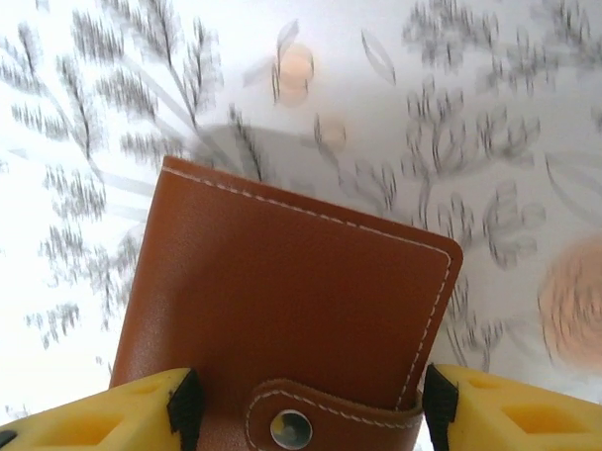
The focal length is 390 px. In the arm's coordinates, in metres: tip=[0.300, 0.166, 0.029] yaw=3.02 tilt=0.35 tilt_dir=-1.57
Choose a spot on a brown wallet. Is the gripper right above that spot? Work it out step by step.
Brown wallet: pixel (302, 304)
Where the gripper would land: (313, 384)
Offset right in the picture ≈ -0.002 m
Offset up in the picture ≈ 0.021 m
Picture right, in the arm's axes = (cos(yaw), sin(yaw)) = (cos(3.02), sin(3.02)) = (-0.993, 0.121)
Picture up, in the arm's axes = (-sin(yaw), cos(yaw)) = (-0.121, -0.993)
Move = offset right * picture right + offset up * picture up = -0.002 * (-0.993, 0.121) + 0.021 * (-0.121, -0.993) = (-0.001, -0.021) m
Goal = tip + move = (0.300, 0.166) + (-0.001, -0.021) = (0.299, 0.145) m
Length of the move = sqrt((-0.001)^2 + (-0.021)^2) = 0.021 m
Lined up (within 0.02 m)? 0.021 >= 0.02, so no
